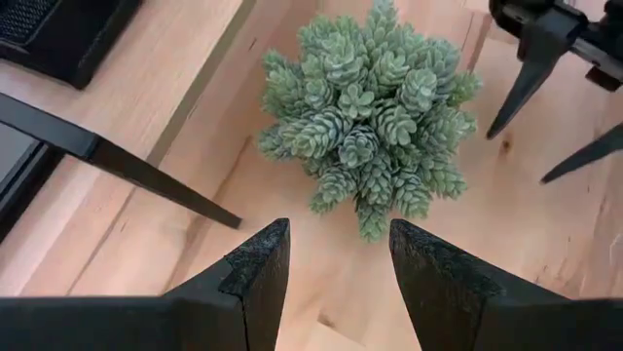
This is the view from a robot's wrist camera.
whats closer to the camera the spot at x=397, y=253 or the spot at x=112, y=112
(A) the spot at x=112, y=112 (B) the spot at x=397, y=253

B

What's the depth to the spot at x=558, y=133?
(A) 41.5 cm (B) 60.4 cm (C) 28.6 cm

C

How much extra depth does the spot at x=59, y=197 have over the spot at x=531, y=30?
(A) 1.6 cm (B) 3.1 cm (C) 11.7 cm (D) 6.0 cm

C

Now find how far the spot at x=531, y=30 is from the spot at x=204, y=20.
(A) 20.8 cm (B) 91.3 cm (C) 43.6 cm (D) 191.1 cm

A

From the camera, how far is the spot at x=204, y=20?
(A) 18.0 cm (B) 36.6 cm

A

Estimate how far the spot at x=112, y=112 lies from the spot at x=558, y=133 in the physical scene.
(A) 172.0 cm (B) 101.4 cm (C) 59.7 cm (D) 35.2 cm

D

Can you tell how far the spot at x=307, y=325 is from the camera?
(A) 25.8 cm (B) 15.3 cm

A

